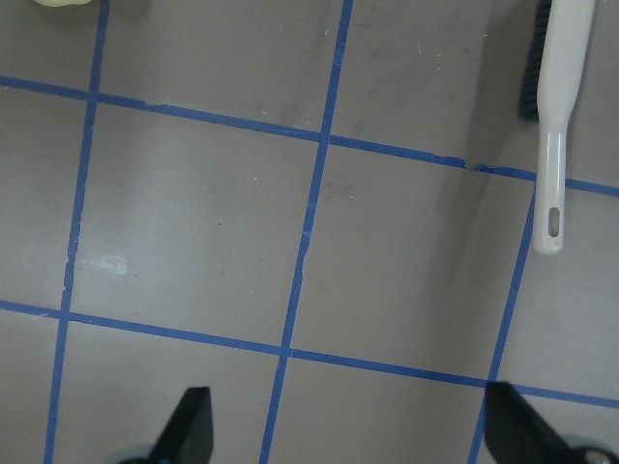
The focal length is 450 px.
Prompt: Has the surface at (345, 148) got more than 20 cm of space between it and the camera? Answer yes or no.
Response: Yes

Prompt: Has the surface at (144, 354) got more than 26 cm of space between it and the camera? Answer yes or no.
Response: Yes

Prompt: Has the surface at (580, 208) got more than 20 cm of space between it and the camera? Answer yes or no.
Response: Yes

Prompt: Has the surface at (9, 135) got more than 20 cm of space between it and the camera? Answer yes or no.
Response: Yes

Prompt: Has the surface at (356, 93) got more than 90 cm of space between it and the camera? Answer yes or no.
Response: No

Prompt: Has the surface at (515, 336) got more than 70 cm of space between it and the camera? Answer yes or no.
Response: No

